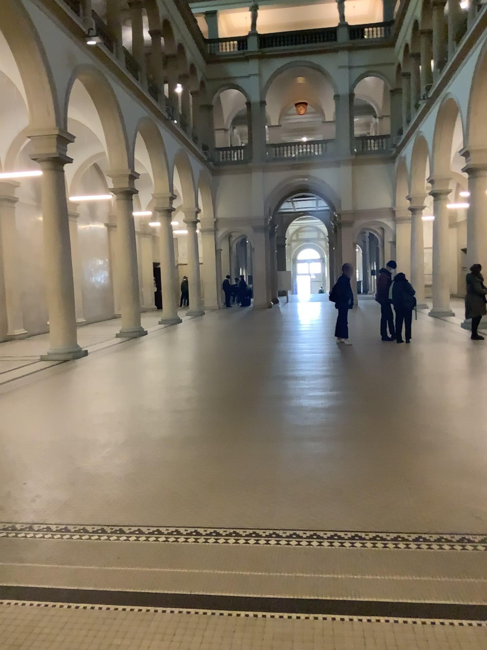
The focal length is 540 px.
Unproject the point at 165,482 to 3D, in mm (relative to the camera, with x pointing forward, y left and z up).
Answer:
(4152, 599, -1270)

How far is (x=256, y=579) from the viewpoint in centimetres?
279

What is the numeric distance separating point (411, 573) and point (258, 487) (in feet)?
4.67

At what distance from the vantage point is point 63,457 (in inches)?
185

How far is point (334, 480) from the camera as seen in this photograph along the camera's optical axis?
407 centimetres

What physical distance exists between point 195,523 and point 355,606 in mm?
1254

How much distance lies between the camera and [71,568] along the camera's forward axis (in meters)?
2.96

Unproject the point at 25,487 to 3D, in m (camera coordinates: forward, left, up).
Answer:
(4.11, 1.66, -1.30)

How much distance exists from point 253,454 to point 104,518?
4.99 ft

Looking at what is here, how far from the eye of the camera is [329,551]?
303 cm

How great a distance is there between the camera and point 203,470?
438cm

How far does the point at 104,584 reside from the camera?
2.82 metres

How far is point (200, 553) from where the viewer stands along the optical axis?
3.08m

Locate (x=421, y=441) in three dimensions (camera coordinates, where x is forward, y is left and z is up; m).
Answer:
(4.78, -1.59, -1.10)

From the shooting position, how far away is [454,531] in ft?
10.6
